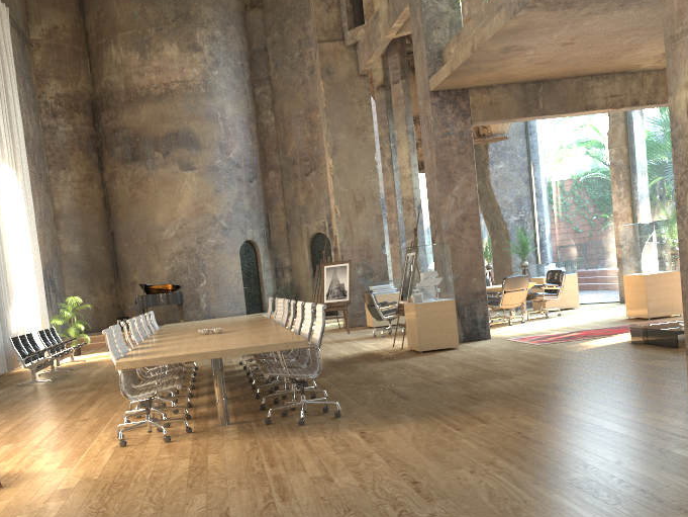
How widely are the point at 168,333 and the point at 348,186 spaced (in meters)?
10.1

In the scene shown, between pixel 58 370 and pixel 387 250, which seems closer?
pixel 58 370

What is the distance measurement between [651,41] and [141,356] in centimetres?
846

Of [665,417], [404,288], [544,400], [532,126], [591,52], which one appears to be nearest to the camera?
[665,417]

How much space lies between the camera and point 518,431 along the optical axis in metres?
6.42

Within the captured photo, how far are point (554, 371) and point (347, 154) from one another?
12100mm

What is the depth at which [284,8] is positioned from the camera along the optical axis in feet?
92.4

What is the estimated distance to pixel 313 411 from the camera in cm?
839

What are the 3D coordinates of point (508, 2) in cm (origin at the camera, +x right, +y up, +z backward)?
(193, 298, -1106)

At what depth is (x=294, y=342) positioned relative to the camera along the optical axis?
7347 millimetres

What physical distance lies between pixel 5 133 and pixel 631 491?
60.5 ft

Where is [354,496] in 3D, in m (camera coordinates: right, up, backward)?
(0.06, -1.36, -4.99)

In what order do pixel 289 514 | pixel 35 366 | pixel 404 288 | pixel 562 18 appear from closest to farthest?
1. pixel 289 514
2. pixel 562 18
3. pixel 35 366
4. pixel 404 288

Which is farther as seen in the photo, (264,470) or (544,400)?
(544,400)

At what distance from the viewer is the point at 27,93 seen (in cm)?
2463

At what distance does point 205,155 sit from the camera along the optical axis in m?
26.9

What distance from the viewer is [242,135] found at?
1094 inches

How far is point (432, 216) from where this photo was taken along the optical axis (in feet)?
47.2

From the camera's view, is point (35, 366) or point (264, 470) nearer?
point (264, 470)

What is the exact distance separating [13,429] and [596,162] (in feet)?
108

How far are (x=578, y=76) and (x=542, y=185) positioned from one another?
17615mm

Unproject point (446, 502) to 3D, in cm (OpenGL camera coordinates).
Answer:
(55, -130, -468)

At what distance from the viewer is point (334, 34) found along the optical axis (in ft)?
68.7
